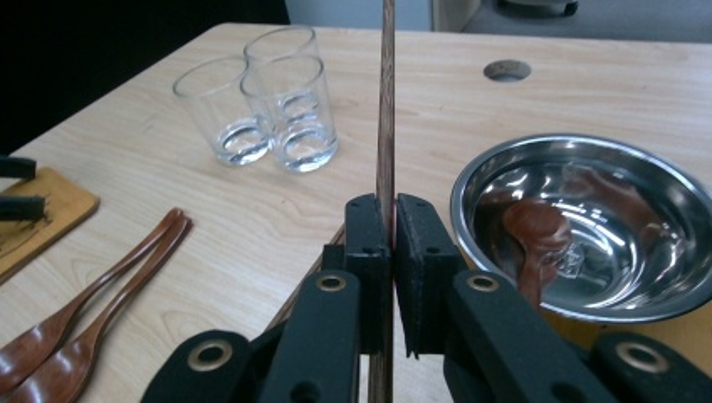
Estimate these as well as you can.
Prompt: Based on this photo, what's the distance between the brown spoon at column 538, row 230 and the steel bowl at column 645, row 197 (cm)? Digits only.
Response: 6.5

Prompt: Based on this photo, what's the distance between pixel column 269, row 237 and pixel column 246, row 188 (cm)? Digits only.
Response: 7.1

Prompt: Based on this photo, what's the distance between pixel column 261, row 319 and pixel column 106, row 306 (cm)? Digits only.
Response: 11.9

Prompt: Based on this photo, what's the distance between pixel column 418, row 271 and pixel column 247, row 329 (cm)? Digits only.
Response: 20.3

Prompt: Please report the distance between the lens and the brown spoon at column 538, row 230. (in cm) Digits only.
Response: 22.9

